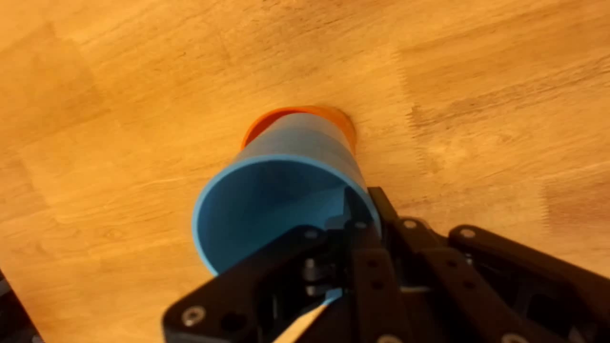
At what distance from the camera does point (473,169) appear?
28.3 centimeters
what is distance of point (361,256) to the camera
10.1 centimeters
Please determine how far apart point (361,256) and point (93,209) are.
41.1 centimeters
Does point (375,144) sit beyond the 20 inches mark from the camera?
No
